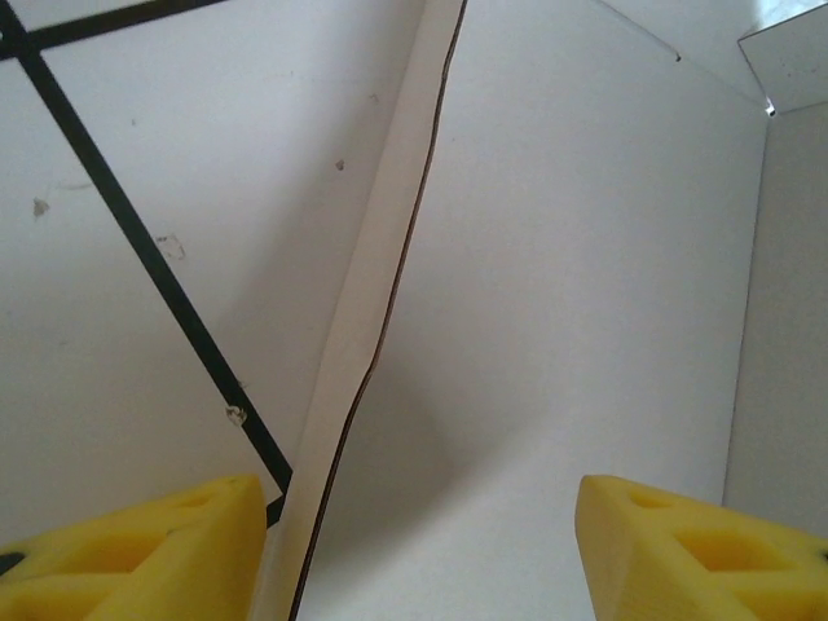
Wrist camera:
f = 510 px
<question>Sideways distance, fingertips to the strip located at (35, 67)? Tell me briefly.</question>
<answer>Roughly 7.1 cm to the left.</answer>
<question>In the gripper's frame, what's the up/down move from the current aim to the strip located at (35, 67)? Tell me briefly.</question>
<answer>Estimate: 7.1 cm up.</answer>
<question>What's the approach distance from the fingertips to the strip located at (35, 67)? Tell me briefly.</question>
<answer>I'd say 3.5 cm.</answer>
